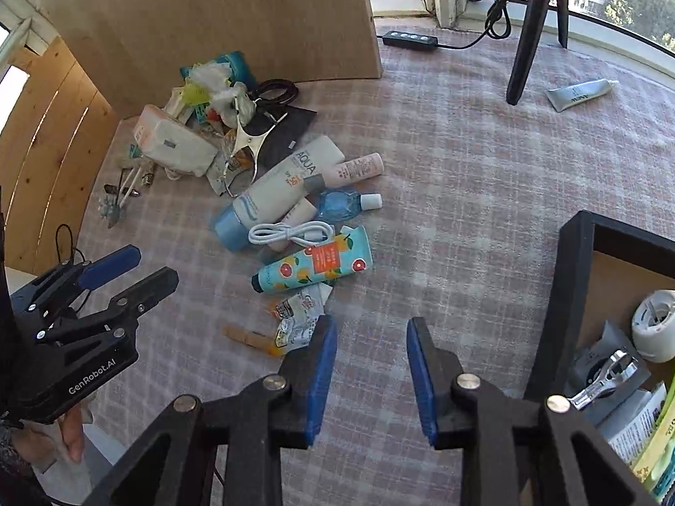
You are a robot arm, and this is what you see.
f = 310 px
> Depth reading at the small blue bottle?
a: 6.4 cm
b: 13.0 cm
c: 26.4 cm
c: 26.4 cm
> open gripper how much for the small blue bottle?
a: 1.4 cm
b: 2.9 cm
b: 2.9 cm
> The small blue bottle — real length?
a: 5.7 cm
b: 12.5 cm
a: 5.7 cm
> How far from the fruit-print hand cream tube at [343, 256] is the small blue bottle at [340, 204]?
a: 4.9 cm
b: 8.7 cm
a: 4.9 cm
